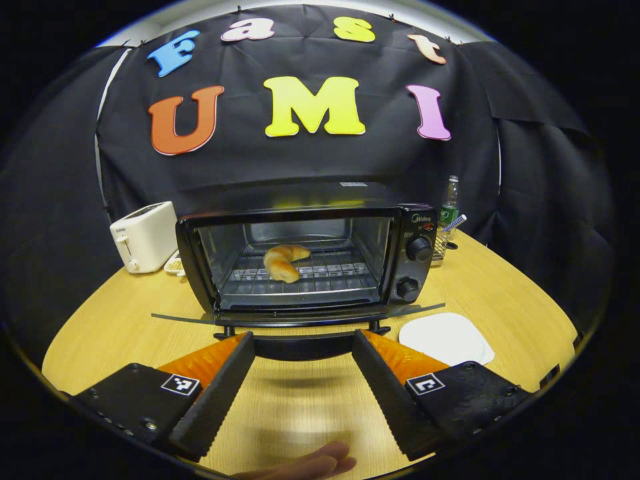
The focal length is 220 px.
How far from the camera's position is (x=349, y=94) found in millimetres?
541

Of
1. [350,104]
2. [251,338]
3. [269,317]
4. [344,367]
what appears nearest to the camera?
[251,338]

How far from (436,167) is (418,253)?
2.025 feet

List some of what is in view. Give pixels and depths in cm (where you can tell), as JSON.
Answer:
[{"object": "black electric oven", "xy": [309, 220], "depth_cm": 21.2}, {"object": "croissant", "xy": [283, 260], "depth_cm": 29.2}, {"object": "glass door", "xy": [183, 318]}, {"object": "bottle", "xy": [449, 200], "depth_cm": 50.1}, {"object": "white toaster", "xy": [144, 227], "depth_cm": 35.7}, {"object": "bare white plate", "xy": [446, 337], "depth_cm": 22.4}]

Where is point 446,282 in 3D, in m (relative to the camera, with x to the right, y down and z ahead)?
(0.244, 0.090, 0.350)

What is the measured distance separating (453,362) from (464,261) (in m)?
0.310

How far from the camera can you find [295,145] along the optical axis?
58.4 cm

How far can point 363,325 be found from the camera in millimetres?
272

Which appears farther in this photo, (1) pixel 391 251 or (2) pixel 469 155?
(2) pixel 469 155

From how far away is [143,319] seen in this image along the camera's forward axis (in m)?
0.249

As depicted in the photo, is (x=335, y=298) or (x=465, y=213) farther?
(x=465, y=213)

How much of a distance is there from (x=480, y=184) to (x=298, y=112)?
0.787m

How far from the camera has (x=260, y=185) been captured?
2.005ft

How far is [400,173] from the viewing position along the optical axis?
2.133 ft

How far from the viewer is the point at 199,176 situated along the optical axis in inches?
22.56

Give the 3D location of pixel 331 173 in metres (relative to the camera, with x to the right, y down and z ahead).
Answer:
(0.036, -0.232, 0.628)

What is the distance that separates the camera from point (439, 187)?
0.683 m

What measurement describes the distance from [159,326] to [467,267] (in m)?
0.618
